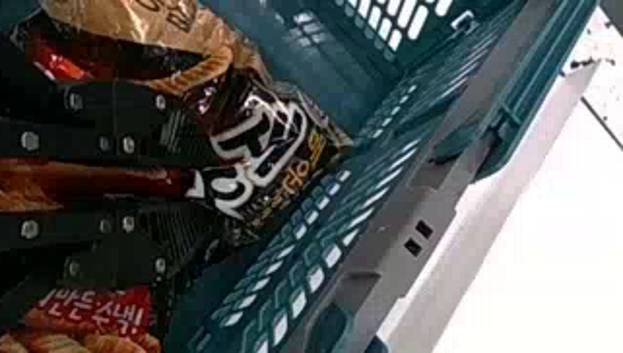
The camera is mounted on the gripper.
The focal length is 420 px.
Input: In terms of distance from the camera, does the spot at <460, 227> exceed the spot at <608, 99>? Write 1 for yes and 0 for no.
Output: 0
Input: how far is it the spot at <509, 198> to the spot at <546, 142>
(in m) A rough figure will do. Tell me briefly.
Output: Approximately 0.06 m.
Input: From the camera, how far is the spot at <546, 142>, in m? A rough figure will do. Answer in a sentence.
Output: Its depth is about 0.30 m.
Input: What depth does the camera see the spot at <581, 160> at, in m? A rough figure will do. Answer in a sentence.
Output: The camera is 0.34 m from the spot at <581, 160>.
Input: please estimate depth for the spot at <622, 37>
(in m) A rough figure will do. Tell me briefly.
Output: Roughly 1.60 m from the viewpoint.
